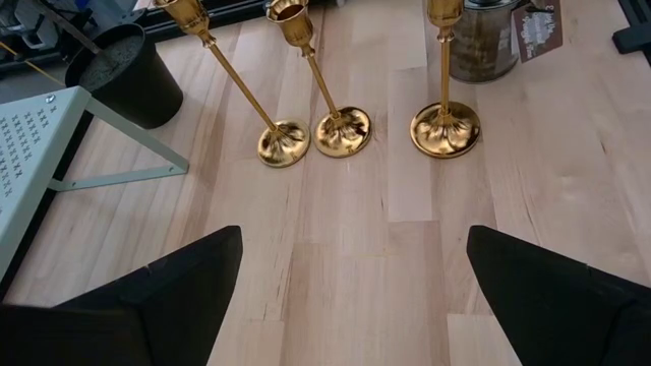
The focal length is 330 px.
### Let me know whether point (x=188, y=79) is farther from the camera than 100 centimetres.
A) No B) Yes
A

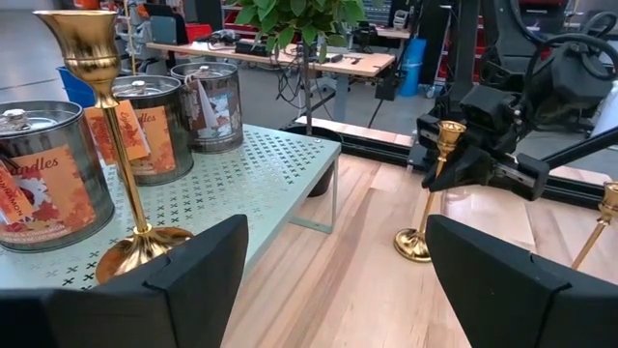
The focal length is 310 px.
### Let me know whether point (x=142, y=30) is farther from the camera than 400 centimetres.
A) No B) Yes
A

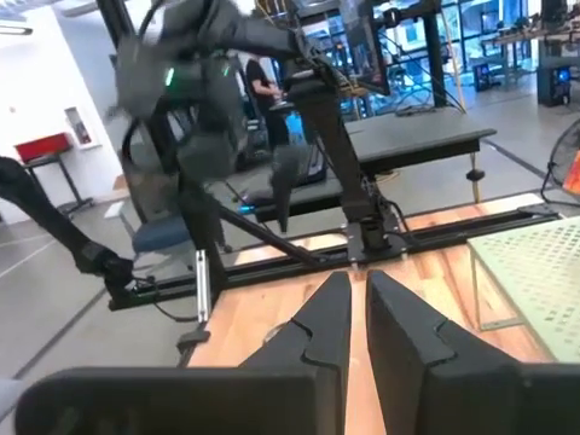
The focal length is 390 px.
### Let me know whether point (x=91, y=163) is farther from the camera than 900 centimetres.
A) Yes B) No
B

